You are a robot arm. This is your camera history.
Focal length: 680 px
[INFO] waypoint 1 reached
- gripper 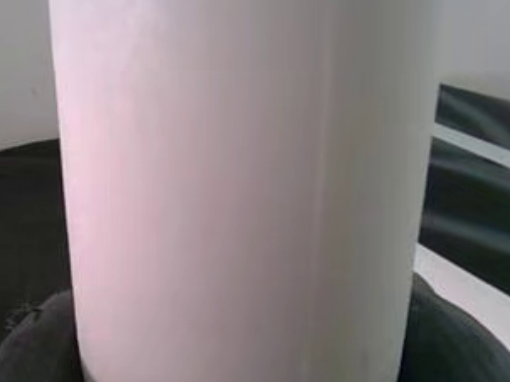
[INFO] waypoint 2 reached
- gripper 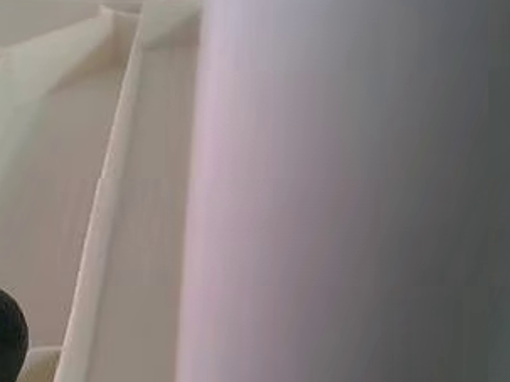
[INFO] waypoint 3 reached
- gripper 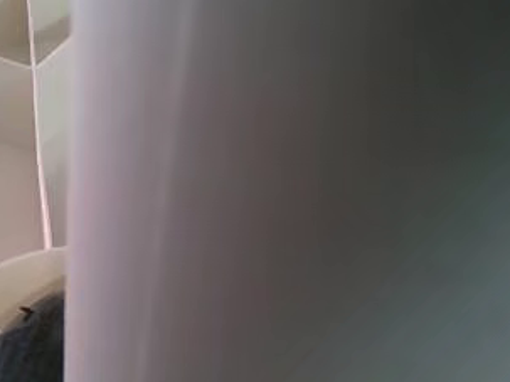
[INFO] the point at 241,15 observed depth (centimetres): 4.8
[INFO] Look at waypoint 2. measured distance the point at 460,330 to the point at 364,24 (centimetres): 2.1
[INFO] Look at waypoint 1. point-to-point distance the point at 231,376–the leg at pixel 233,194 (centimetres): 1.6
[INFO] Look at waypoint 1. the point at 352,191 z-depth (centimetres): 6.0
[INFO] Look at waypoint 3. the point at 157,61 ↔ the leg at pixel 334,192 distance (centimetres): 1.6
